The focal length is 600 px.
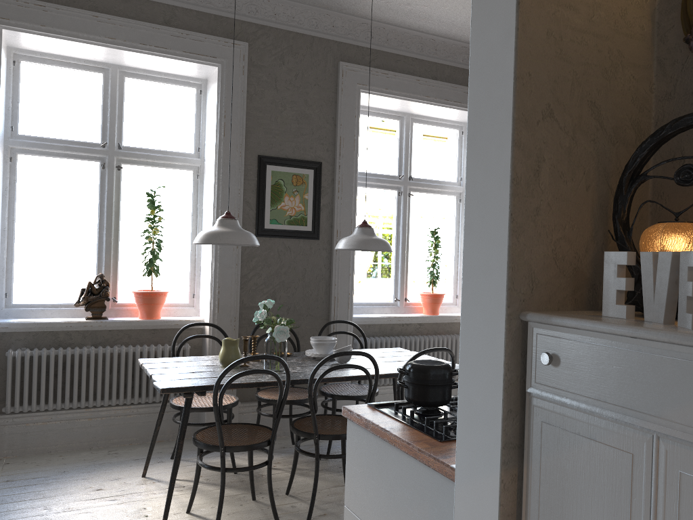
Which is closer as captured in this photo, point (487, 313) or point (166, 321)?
point (487, 313)

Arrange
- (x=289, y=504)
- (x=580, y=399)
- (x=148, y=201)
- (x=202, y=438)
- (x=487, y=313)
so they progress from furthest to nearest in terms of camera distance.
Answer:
1. (x=148, y=201)
2. (x=289, y=504)
3. (x=202, y=438)
4. (x=487, y=313)
5. (x=580, y=399)

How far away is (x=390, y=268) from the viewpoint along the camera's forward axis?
960 centimetres

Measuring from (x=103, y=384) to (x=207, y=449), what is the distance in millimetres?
1679

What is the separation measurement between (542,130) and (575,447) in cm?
70

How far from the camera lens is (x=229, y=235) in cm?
334

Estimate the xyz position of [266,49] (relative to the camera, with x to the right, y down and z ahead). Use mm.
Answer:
(-800, -1595, 4550)

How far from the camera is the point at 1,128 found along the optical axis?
3913 mm

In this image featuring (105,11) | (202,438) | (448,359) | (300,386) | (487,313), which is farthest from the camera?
(448,359)

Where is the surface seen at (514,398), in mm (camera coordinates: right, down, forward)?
(323, 314, 1360)

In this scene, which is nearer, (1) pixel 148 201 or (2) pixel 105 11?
(2) pixel 105 11

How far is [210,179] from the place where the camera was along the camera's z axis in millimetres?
4498

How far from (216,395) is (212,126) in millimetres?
2323

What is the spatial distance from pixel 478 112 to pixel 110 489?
321cm

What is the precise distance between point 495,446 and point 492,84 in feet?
2.76

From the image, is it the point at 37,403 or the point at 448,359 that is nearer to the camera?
the point at 37,403

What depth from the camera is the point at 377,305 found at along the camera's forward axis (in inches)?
215

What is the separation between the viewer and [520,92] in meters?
1.35

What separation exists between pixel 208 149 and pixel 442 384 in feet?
10.5

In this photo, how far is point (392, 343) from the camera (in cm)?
523

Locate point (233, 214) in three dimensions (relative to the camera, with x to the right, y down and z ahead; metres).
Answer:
(-1.02, -0.33, 4.43)

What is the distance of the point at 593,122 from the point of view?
4.79 feet

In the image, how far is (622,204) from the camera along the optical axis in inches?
55.7
